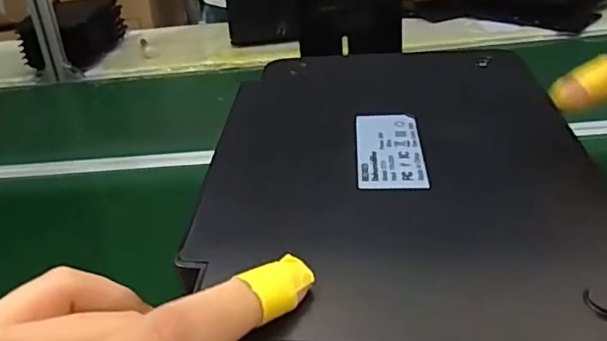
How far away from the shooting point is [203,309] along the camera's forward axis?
14.1 centimetres

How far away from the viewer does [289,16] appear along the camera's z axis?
1.319m

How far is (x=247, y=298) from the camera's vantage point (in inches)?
5.82

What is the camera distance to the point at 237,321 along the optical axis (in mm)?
145

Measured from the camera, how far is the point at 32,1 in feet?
4.076

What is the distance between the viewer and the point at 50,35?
1278 mm

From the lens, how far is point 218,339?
0.462 ft

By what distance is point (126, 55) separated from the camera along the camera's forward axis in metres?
1.427
